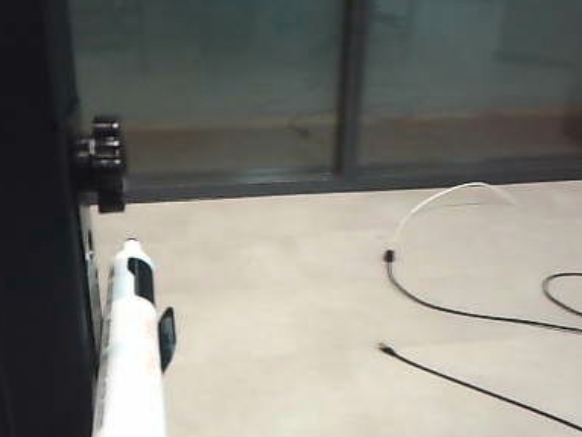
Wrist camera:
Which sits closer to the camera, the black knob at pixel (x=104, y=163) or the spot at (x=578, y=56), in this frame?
black knob at pixel (x=104, y=163)
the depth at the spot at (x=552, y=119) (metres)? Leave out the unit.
2.36
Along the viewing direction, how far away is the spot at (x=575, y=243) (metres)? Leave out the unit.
2.12
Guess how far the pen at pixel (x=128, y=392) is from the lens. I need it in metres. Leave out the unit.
0.15
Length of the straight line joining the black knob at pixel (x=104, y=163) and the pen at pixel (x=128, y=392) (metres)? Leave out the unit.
0.05
